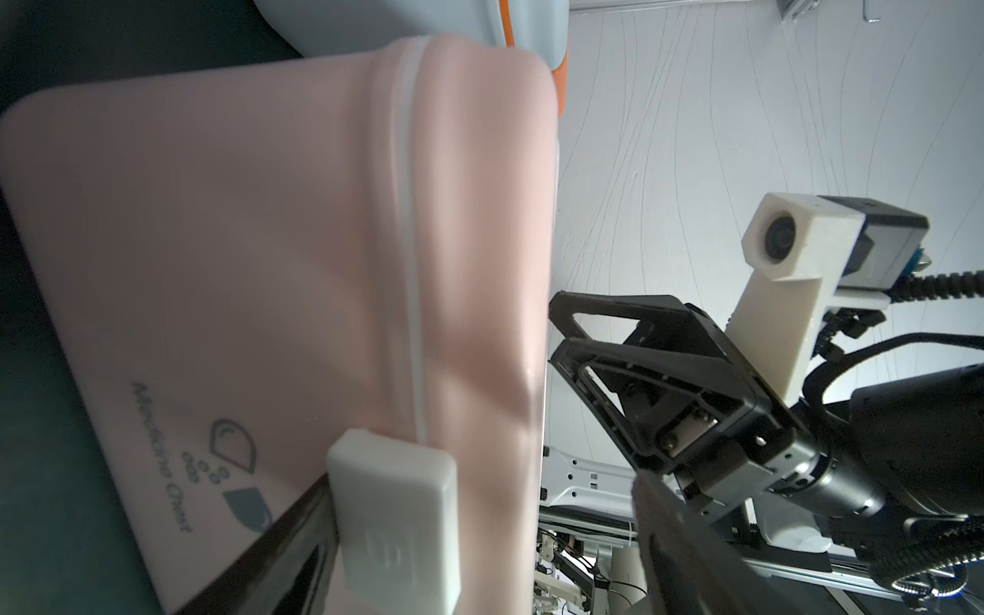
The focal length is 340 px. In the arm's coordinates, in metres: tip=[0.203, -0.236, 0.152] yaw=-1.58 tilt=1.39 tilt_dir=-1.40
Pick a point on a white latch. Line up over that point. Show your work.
White latch: pixel (393, 511)
Where the gripper would land: (236, 455)
Gap right in the picture ~ -0.016 m (as if seen from straight overhead; perspective puts the point's pixel right of the landing spot)
Gap up in the picture ~ 0.007 m (as if seen from straight overhead; perspective puts the point's pixel below the landing spot)
Picture right, in the arm's axes = (cos(yaw), sin(yaw)) = (cos(-1.58), sin(-1.58)) = (-0.009, -1.000)
Picture up, in the arm's axes = (-sin(yaw), cos(yaw)) = (1.000, -0.009)
Move = gap right * picture right + gap up * picture up = -0.016 * (-0.009, -1.000) + 0.007 * (1.000, -0.009) = (0.007, 0.016) m
Goal = tip + move = (0.203, -0.236) + (0.007, 0.016) = (0.210, -0.220) m
Distance to move = sqrt(0.007**2 + 0.016**2) = 0.017 m
Lined up to begin with (within 0.02 m)? 0.017 < 0.02, so yes
